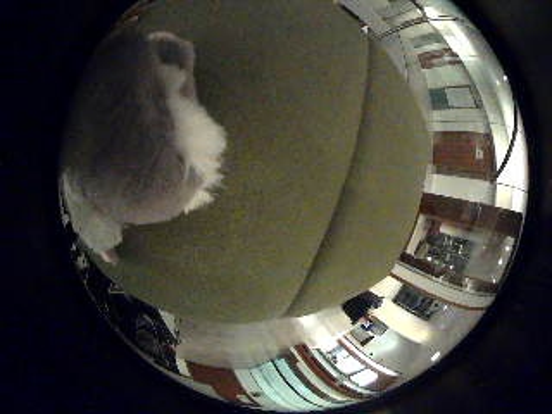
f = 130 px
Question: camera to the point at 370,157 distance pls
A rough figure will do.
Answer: approx. 19 cm

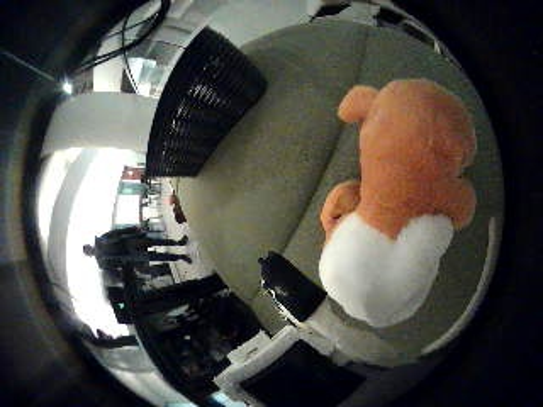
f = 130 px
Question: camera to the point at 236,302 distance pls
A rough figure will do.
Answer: approx. 41 cm

